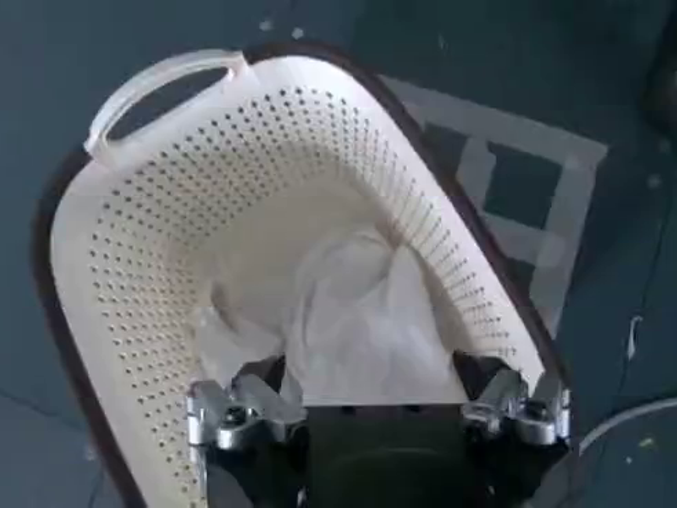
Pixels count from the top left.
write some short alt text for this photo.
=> a robot gripper reaches over a pale laundry-style basket with white fabric inside.
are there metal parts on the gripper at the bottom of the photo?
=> yes, there are silvery metal parts on both sides of it.
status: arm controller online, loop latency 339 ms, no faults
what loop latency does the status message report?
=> the reported loop latency is 339 ms.
If you measured straight from the spot at pixel x=32, y=68 to the point located at x=353, y=311 with a ruler, what would you get? I need it in inches.
=> Approx. 21.0 inches.
Less than 13 inches from the camera: is that where the spot at pixel x=662, y=399 is? True or false?
=> False.
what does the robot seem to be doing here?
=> handling laundry in a basket
